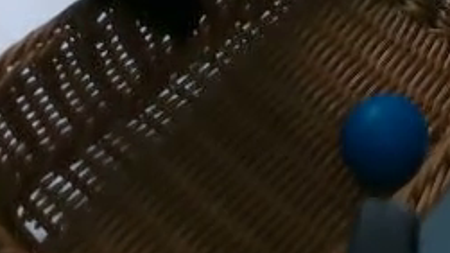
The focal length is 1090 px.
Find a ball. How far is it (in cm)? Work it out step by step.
Position in the image: (382, 137)
Endpoints: (351, 173), (418, 106)
Size in pixels = sqrt((418 - 351)^2 + (173 - 106)^2) = 95 px
True size: about 4.8 cm
Distance = focal length * true size / size in pixels = 1090 * 4.8 / 95 = 55.1 cm
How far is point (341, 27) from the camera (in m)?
0.618
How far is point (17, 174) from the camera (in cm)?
54.3
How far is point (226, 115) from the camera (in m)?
0.579
